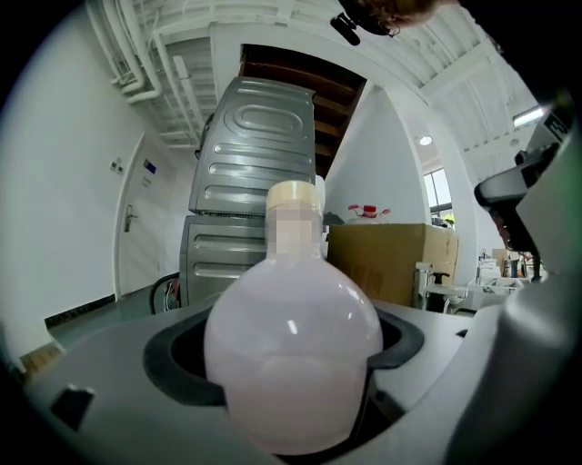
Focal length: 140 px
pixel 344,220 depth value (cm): 160.6
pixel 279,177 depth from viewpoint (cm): 49.3
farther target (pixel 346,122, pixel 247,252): pixel 346,122
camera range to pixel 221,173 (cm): 43.5
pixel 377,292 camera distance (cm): 45.0
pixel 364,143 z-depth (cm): 121.4
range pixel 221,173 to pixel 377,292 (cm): 72.5
